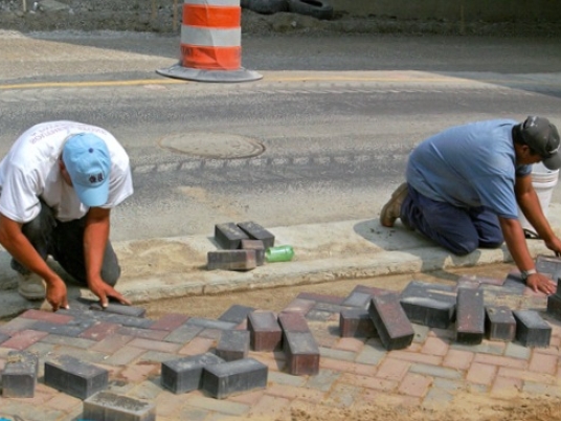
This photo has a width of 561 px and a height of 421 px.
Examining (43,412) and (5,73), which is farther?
(5,73)

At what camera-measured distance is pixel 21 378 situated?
14.3 ft

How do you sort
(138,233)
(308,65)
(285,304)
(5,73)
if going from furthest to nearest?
(308,65) → (5,73) → (138,233) → (285,304)

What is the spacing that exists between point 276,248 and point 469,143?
4.96 ft

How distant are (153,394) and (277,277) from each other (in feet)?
6.05

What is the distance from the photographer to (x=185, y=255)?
6472mm

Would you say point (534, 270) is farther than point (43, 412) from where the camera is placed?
Yes

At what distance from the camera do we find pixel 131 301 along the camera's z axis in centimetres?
577

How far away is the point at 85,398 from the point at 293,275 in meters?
2.18

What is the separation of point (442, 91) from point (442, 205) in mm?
5894

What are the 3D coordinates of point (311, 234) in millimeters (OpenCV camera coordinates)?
(227, 173, 7053)

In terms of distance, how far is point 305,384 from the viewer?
4722 millimetres

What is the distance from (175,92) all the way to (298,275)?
5.35 metres

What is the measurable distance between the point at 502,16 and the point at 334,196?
1363cm

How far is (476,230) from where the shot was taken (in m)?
6.96

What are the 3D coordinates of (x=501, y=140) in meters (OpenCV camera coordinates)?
(1.49, -0.47, 6.44)

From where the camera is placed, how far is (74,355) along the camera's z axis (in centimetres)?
489

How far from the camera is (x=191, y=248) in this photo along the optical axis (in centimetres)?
656

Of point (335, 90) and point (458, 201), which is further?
point (335, 90)

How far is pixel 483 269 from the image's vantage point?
269 inches

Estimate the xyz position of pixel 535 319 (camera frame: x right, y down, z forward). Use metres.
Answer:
(1.43, 0.61, 5.37)

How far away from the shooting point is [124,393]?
4.51 m

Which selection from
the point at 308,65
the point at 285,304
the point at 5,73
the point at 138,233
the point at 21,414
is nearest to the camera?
the point at 21,414
